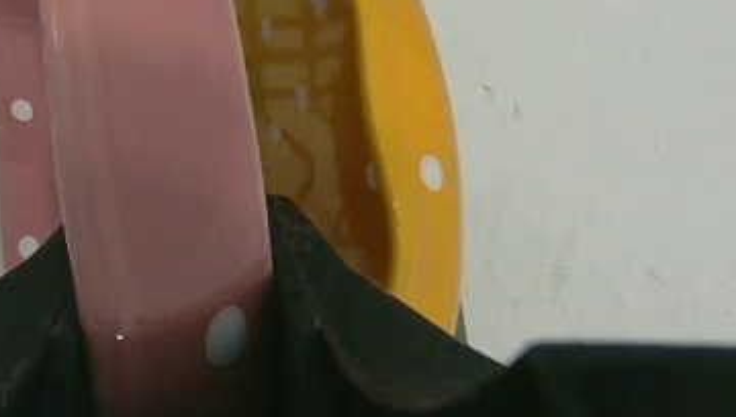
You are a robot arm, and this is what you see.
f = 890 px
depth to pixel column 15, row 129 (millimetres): 226
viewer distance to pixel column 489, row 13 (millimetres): 413
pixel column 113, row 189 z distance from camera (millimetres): 94
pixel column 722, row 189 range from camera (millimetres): 473
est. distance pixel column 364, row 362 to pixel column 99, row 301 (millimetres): 31
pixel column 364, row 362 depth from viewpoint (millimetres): 78
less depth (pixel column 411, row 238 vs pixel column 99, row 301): pixel column 99, row 301
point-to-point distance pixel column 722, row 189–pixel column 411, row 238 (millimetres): 342
